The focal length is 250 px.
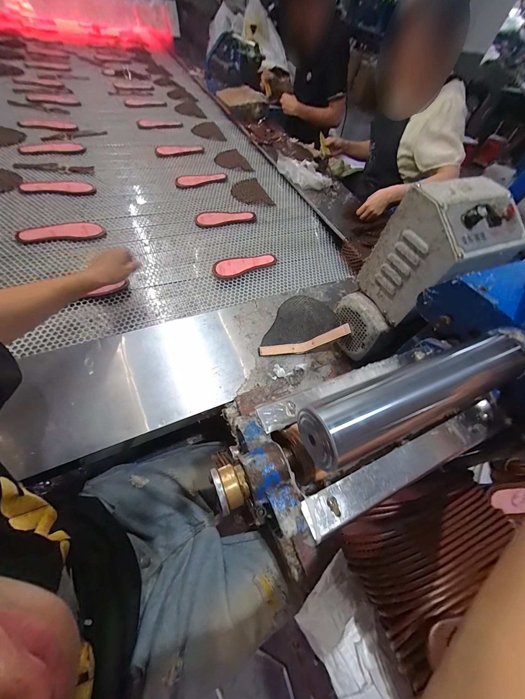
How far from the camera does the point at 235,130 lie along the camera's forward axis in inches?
50.32

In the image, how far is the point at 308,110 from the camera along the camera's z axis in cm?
121.8

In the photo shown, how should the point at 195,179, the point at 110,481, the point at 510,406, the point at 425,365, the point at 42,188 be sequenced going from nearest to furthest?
1. the point at 425,365
2. the point at 510,406
3. the point at 110,481
4. the point at 42,188
5. the point at 195,179

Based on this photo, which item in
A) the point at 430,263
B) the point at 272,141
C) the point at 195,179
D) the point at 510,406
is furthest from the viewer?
the point at 272,141

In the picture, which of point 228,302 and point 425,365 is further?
point 228,302

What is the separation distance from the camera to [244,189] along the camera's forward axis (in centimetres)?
107.3

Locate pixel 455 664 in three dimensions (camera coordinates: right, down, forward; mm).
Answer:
(132, 215, 173)

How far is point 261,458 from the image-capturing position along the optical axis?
23.2 centimetres

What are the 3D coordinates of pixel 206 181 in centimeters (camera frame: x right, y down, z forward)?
(-23.4, -70.0, 105.6)

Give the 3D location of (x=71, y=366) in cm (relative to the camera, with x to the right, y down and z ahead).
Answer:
(-40.6, 3.6, 54.0)

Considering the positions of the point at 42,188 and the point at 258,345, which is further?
the point at 42,188

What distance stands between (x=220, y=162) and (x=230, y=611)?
4.800 ft

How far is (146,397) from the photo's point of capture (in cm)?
53.6

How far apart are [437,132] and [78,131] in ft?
4.703

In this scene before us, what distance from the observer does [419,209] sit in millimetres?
401

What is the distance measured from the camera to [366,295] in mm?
549

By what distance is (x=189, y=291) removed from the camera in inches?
29.49

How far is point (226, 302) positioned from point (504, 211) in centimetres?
60.3

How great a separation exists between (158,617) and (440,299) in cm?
65.8

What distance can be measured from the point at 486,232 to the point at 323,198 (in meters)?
0.851

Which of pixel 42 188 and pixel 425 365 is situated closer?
pixel 425 365

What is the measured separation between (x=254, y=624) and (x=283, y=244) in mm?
996

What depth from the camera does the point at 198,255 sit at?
33.20 inches
